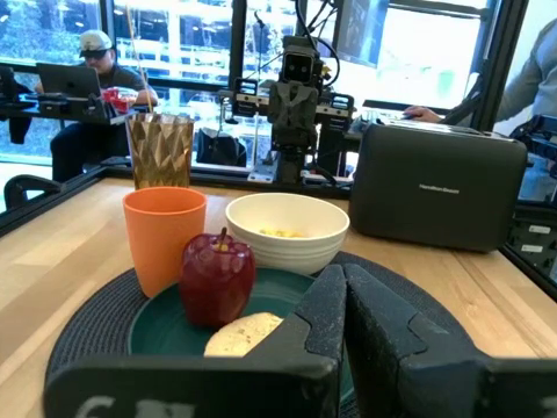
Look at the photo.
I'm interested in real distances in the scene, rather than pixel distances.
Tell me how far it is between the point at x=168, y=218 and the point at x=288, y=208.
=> around 177 millimeters
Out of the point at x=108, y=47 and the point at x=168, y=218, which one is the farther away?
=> the point at x=108, y=47
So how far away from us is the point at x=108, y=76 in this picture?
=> around 2505 millimeters
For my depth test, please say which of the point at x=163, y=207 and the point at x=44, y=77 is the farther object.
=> the point at x=44, y=77
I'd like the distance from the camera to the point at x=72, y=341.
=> around 328 millimeters
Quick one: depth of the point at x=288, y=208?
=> around 480 millimeters
